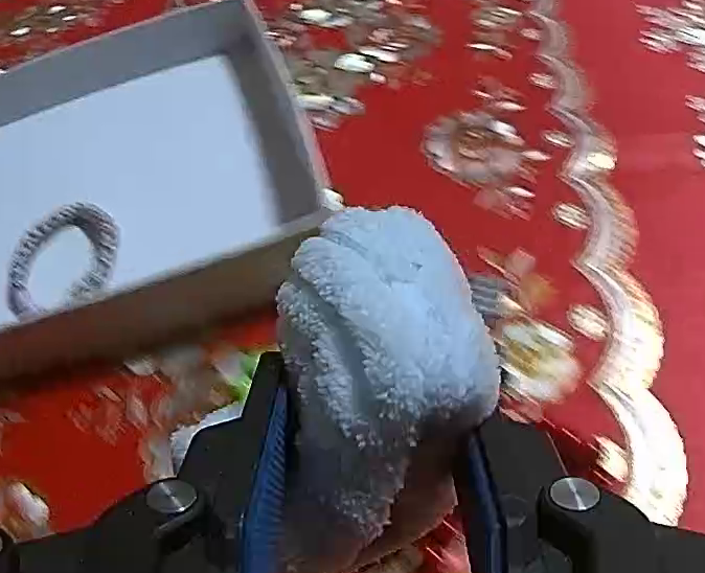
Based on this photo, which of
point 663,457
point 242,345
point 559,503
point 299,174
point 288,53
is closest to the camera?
point 559,503

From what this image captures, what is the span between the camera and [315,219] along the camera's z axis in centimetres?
21.8

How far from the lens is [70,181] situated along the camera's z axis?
310 millimetres

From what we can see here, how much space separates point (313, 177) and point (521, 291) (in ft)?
0.285

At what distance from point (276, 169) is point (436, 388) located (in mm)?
216

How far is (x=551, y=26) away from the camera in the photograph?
34.7 cm

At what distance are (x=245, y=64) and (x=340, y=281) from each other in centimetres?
29.0

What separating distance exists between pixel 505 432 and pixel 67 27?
494 millimetres

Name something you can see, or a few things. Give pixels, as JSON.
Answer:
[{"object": "fluffy pale blue hair tie", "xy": [384, 347]}]

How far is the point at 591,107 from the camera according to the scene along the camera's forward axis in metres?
0.293

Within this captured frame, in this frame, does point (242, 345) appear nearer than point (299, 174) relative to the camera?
Yes

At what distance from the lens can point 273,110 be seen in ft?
1.054

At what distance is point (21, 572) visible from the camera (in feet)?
0.235

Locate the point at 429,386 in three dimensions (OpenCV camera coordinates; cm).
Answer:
(1.1, 1.4, 9.1)

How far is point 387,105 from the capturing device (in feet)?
1.036

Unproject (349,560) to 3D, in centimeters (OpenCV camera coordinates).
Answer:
(-0.1, 5.0, 11.1)

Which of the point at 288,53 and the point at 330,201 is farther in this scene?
the point at 288,53

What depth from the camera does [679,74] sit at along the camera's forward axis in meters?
0.302
